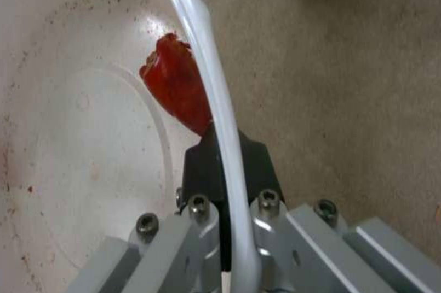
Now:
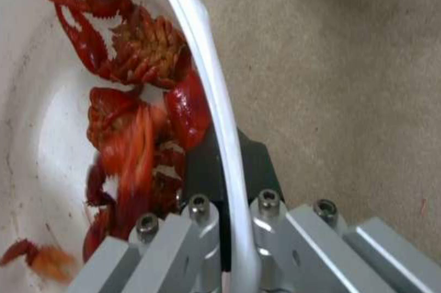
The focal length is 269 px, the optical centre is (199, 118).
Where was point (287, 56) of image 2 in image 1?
[293, 62]
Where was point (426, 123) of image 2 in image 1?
[438, 127]
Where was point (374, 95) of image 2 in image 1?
[383, 100]
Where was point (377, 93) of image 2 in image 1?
[386, 97]
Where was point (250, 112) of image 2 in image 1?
[256, 120]
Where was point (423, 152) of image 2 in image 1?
[435, 156]
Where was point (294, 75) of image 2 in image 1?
[300, 81]
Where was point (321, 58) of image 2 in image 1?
[327, 63]
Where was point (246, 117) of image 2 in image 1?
[252, 125]
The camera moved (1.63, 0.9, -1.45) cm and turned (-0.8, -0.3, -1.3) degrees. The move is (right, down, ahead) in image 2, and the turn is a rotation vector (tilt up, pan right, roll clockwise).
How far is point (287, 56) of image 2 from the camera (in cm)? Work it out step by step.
In image 1: (293, 62)
Lens distortion: small, but non-square pixels can throw off triangulation
Depth ~ 70.7 cm
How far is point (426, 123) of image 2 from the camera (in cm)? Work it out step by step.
In image 1: (438, 127)
Lens distortion: small
Without the rotation = (438, 127) rotated by (0.8, 0.3, 1.3) degrees = (440, 129)
Shift in x = 440 - 426 = 14 px
Pixels from centre = 440 - 199 = 241 px
Depth = (focal length * move right - pixels from centre * move ahead) / shift = (269 * 1.63 - 241 * (-1.45)) / 14 = (438.47 - (-349.45)) / 14 = 787.92 / 14 = 56.3 cm
